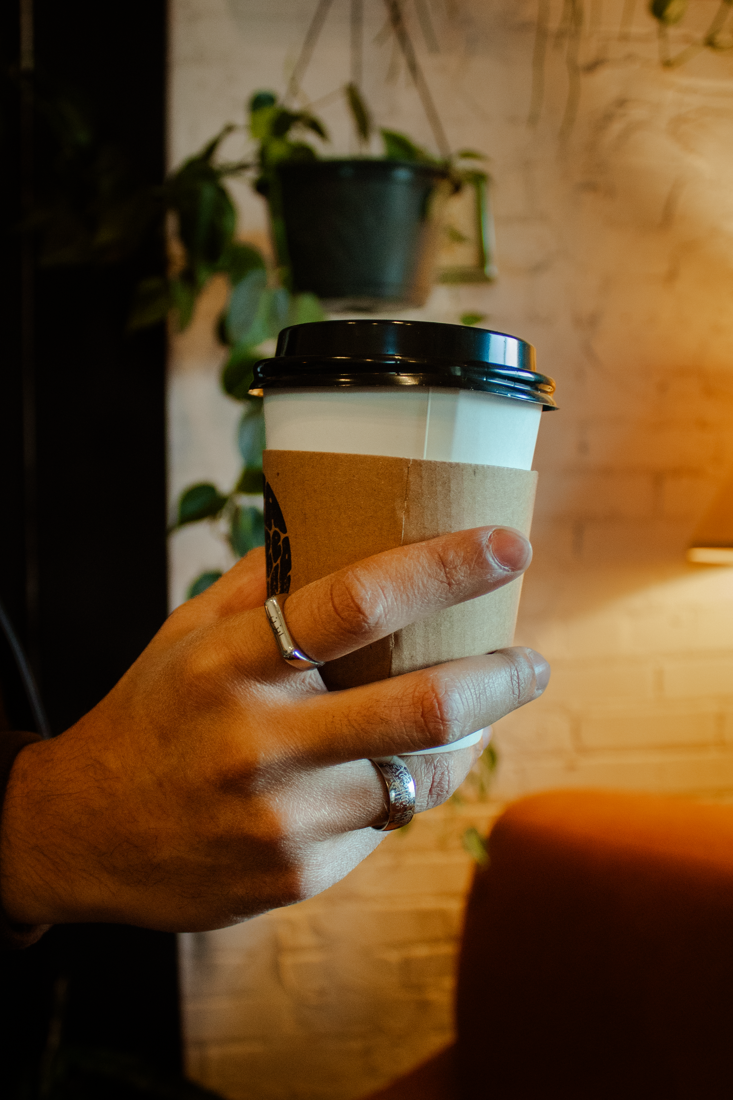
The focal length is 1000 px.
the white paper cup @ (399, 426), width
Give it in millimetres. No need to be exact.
80 mm

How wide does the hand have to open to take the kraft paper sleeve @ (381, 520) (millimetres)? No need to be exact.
85 mm

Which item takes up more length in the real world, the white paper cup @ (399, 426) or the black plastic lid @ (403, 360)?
the white paper cup

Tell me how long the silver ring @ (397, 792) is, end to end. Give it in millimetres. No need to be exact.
23 mm

